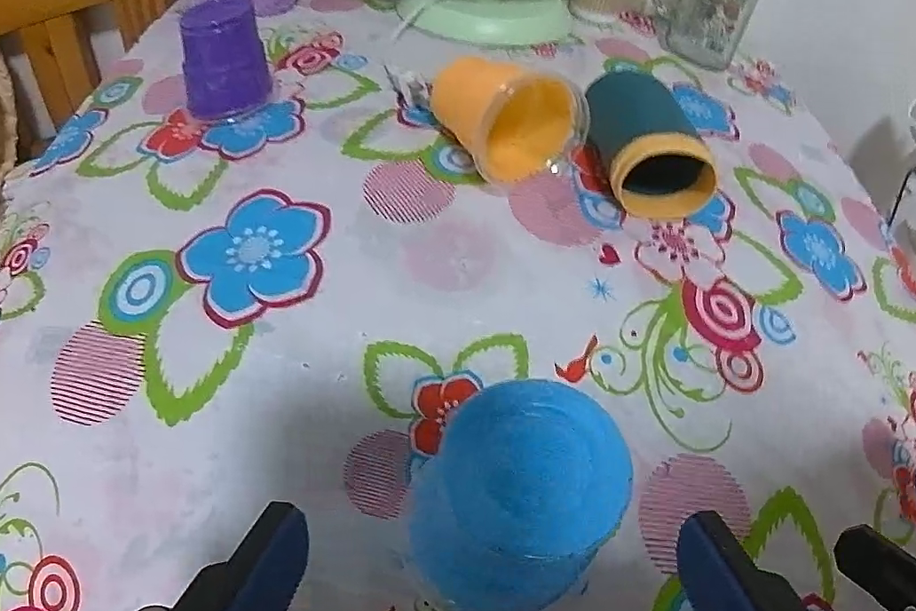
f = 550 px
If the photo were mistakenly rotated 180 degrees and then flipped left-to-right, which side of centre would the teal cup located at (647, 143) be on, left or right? right
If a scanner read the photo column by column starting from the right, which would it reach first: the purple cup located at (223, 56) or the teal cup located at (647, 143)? the teal cup
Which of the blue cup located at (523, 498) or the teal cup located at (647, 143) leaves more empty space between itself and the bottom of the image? the teal cup
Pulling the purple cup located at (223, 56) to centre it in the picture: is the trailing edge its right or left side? left
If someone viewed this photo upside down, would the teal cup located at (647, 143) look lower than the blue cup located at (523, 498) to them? yes
